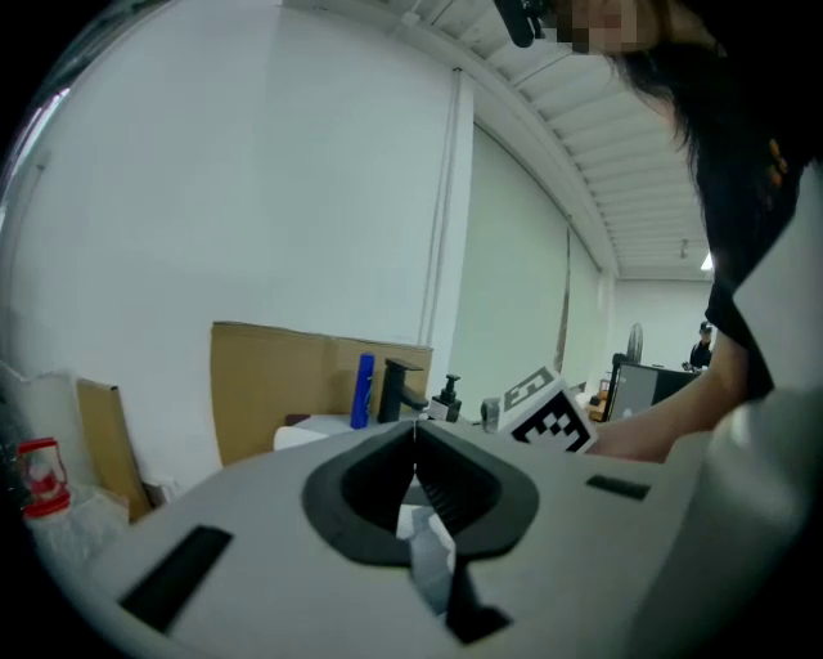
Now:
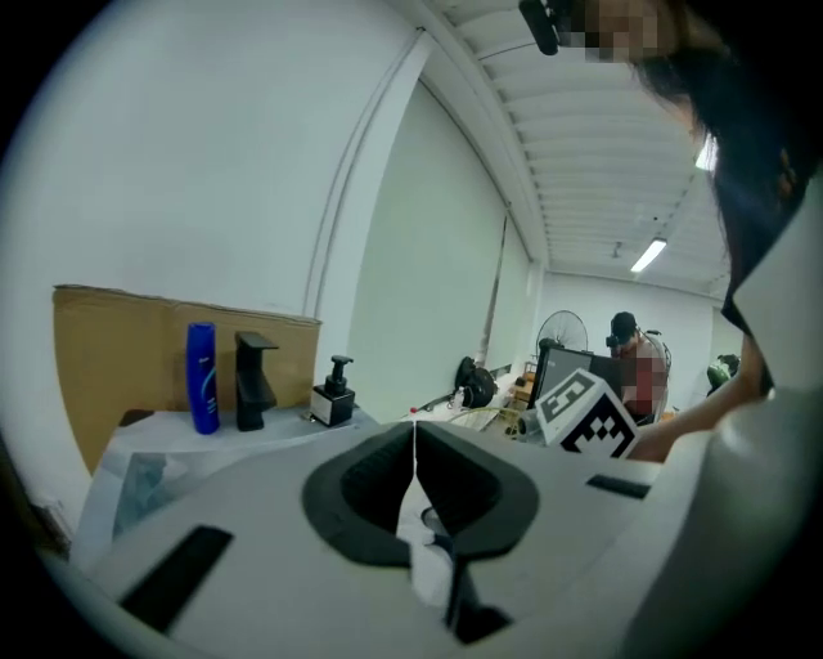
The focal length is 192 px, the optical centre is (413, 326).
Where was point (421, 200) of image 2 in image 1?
[491, 234]
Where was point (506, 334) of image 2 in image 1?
[578, 349]
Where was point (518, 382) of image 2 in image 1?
[593, 401]
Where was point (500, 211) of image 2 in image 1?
[562, 225]
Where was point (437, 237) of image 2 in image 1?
[508, 264]
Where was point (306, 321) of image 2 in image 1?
[423, 348]
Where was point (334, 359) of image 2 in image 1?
[448, 376]
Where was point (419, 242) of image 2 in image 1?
[493, 272]
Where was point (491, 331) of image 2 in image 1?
[564, 348]
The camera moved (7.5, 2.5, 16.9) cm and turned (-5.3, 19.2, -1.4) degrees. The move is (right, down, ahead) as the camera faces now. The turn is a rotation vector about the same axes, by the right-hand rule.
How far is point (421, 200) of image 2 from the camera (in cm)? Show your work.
Match in image 1: (491, 234)
Lens distortion: too large to triangulate
Estimated depth ~ 89.9 cm
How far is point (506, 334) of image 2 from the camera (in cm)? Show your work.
Match in image 1: (578, 349)
Lens distortion: too large to triangulate
Estimated depth ~ 254.1 cm
